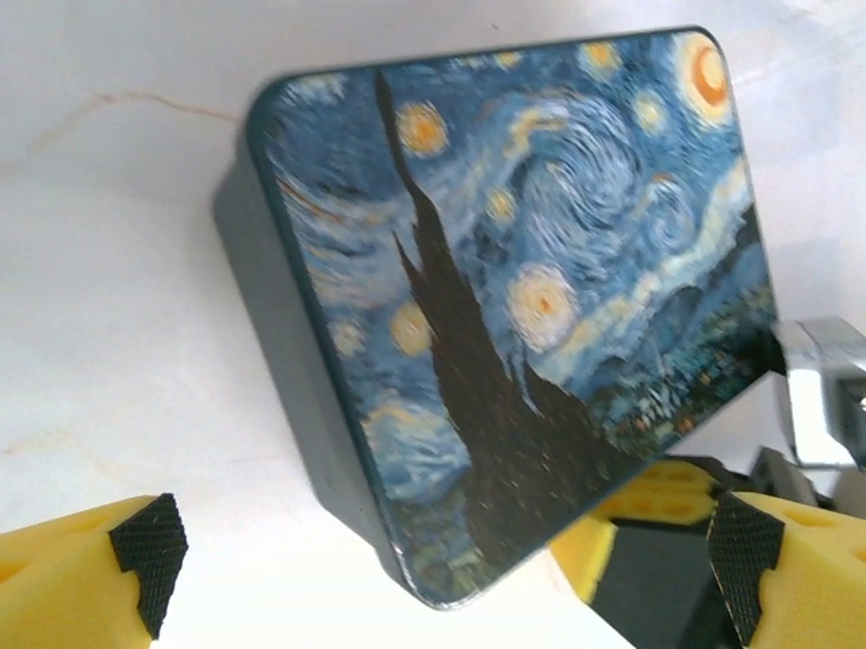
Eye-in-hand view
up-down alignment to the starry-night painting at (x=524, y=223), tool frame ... 3.5 centimetres up
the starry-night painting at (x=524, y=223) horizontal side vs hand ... Right
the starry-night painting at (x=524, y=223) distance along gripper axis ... 6.8 centimetres
